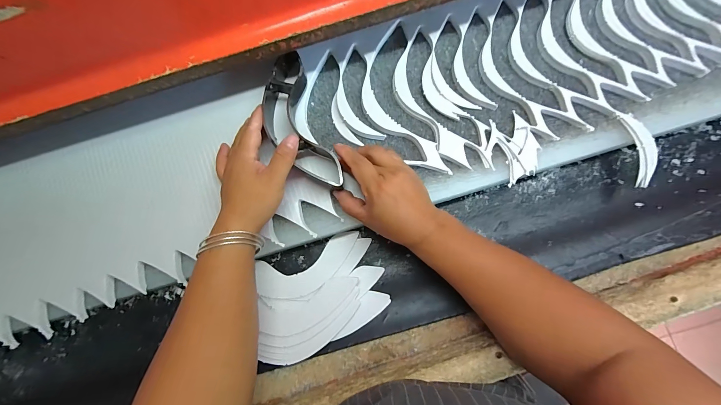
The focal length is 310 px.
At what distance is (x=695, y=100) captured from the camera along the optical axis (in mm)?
389

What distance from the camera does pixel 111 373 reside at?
15.37 inches

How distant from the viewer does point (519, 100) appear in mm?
391

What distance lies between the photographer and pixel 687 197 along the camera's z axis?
0.391 m

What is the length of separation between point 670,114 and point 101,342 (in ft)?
2.581

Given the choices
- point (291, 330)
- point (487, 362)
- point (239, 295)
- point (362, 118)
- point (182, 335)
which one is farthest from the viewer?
point (362, 118)

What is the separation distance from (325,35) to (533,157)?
0.291 meters

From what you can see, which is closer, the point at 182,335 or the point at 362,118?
the point at 182,335

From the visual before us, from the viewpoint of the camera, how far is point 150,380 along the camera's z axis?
10.24 inches

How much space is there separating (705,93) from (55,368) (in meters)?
0.910

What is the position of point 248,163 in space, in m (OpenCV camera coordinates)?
(-0.119, -0.041, 0.326)

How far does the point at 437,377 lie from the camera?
13.11 inches

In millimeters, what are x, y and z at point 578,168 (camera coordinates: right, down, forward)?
(299, -46, 419)

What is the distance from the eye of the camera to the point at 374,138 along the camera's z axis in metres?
0.402

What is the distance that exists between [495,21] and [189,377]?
21.34 inches

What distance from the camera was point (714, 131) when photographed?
0.415 m

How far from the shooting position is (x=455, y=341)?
0.370 meters

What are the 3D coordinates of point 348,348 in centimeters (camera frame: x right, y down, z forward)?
(-1.5, 18.0, 37.7)

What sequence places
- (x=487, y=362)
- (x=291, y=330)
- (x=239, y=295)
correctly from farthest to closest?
(x=291, y=330) > (x=487, y=362) > (x=239, y=295)

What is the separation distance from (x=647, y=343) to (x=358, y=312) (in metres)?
0.268

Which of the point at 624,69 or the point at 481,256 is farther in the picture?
the point at 624,69

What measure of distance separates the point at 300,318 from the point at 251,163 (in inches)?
7.74

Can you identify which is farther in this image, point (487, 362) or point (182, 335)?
point (487, 362)
